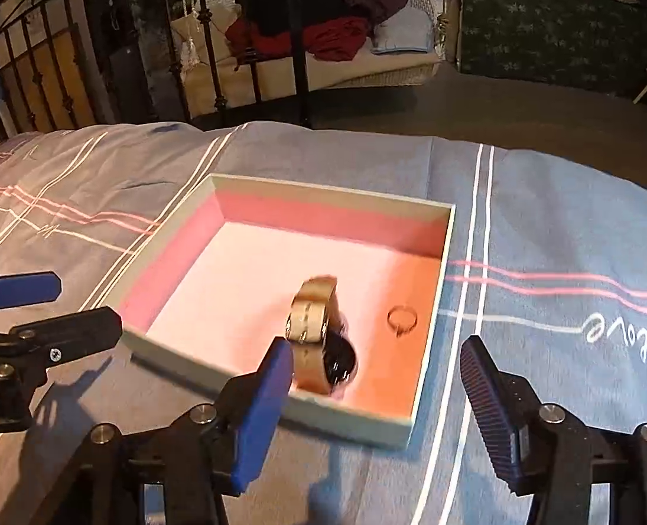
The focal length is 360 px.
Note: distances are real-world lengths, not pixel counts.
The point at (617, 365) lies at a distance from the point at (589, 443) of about 0.177 m.
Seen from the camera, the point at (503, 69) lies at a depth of 1.871 m.
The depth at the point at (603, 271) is 0.218 m.
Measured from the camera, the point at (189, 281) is 0.277 m away.
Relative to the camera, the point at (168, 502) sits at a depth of 0.052 m.
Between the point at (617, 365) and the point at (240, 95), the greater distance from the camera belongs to the point at (240, 95).
